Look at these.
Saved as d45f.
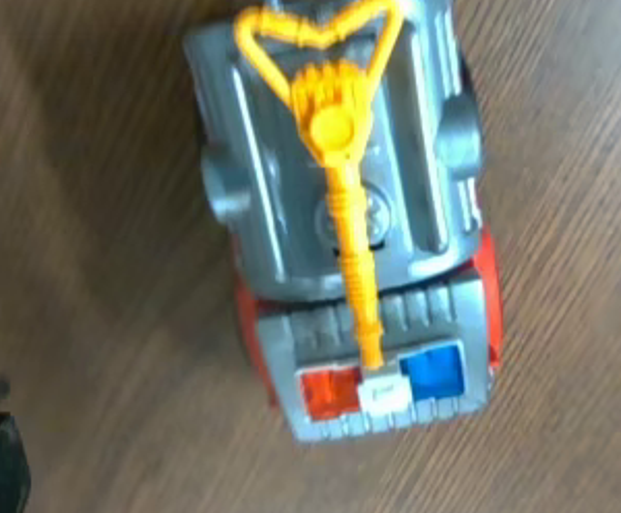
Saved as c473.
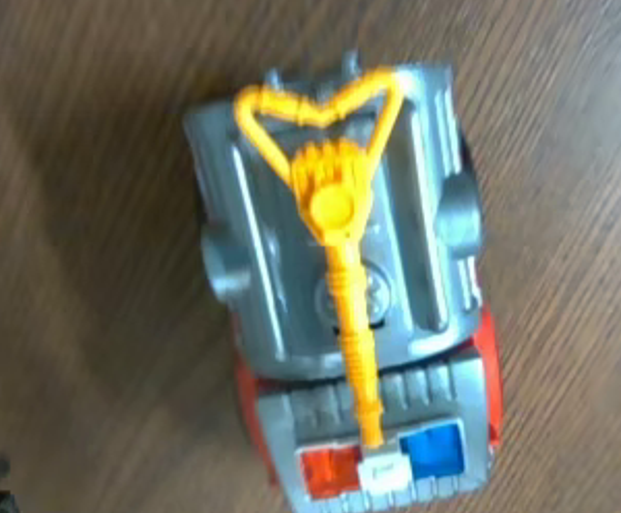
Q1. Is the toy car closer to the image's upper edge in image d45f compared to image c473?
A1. yes

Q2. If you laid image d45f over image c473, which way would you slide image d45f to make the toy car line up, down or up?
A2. down

